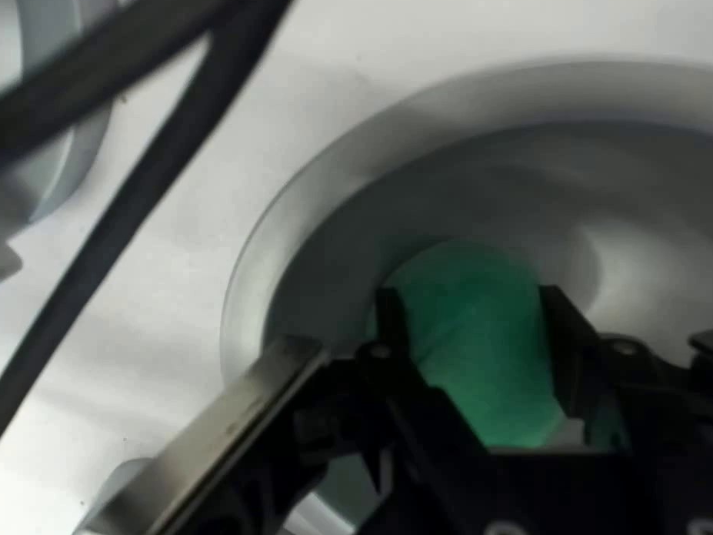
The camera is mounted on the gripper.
**Looking at this photo, would you say the point at (x=294, y=253) is nearer to the camera than the sink seen at (x=574, y=92)?**
no

**Which object lies further away from the lens, the point at (x=345, y=90) or the point at (x=105, y=346)? Tell me briefly.**
The point at (x=105, y=346) is more distant.

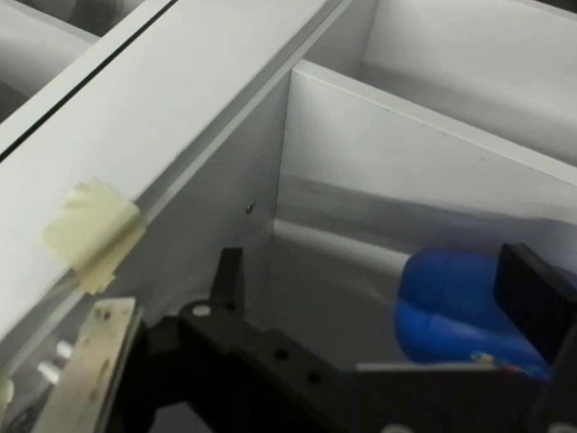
**Looking at this photo, would you say the blue bottle seen at (x=445, y=310) is nearer to the camera than the point at (x=78, y=129)?**
no

**Which object lies further away from the lens, the point at (x=291, y=218) or the point at (x=160, y=293)? Tell me briefly.**
The point at (x=291, y=218) is more distant.

